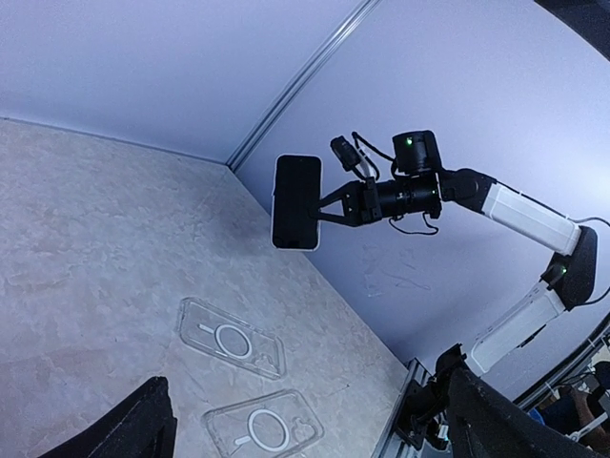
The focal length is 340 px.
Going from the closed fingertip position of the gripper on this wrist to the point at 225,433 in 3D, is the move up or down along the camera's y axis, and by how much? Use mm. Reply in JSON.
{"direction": "down", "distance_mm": 156}

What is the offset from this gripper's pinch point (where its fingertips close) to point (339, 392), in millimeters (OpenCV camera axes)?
(50, 200, 382)

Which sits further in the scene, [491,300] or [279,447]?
[491,300]

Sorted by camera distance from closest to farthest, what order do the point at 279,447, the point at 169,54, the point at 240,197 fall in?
the point at 279,447, the point at 169,54, the point at 240,197

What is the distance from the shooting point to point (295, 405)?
15.52 inches

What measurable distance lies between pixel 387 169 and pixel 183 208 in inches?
18.99

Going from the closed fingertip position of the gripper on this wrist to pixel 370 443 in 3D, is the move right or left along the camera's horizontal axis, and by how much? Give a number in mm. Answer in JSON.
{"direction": "right", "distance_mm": 92}

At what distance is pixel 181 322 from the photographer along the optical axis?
1.239ft

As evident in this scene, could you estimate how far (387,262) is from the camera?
803 millimetres

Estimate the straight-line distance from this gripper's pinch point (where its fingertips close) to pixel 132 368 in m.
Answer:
0.27

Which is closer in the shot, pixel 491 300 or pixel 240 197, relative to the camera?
pixel 491 300

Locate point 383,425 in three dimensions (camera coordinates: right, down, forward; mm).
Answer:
(126, 318, 476)

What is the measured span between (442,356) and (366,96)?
643 millimetres

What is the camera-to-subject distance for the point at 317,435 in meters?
0.37

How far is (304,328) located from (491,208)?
35.9 centimetres

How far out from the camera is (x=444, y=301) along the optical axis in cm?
74.0

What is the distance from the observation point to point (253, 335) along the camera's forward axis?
45.3cm

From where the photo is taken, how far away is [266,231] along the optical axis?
761 mm

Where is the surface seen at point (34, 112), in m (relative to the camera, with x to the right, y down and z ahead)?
(-0.471, -0.203, 0.425)

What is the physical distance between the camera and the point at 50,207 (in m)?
0.34

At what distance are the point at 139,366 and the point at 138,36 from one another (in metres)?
0.54

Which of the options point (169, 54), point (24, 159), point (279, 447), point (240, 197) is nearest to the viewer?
point (279, 447)

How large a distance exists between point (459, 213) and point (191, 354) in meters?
0.64

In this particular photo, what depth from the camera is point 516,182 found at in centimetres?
66.6

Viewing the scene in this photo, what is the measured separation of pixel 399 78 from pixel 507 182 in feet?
1.22

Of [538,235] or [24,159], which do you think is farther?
[538,235]

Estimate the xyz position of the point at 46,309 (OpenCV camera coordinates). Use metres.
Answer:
(-0.250, 0.077, 0.250)
